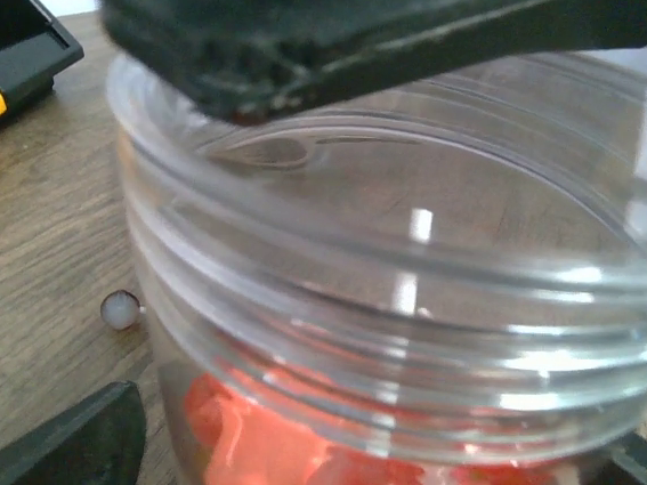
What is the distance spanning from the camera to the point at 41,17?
13.07 inches

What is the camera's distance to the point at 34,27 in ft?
1.098

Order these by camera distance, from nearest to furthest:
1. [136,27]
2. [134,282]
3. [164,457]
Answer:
[136,27], [164,457], [134,282]

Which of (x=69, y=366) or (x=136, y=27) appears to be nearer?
(x=136, y=27)

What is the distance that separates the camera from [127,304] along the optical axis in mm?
166

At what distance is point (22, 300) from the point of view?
17.7 centimetres

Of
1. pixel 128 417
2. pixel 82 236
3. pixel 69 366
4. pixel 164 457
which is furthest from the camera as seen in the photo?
pixel 82 236

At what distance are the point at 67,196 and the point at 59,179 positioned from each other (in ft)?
0.068

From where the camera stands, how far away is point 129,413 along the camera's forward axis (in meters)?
0.085

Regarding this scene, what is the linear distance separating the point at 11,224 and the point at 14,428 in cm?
11.7

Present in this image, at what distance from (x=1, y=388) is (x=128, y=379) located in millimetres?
40

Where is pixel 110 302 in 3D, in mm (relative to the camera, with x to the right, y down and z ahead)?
(-79, 23, 165)

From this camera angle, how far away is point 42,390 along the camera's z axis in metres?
0.147

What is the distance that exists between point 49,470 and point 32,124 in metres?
0.309

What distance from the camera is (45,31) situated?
33.5 cm

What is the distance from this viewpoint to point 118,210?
233mm

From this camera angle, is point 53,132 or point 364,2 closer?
point 364,2

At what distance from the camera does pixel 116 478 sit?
0.082 metres

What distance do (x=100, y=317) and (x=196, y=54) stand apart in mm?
168

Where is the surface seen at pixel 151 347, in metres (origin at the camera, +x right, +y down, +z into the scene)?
(-0.064, 0.039, 0.166)

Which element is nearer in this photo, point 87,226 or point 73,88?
point 87,226

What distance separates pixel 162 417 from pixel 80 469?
7.9cm

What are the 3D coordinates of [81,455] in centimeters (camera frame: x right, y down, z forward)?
(-3.8, 3.3, 6.9)
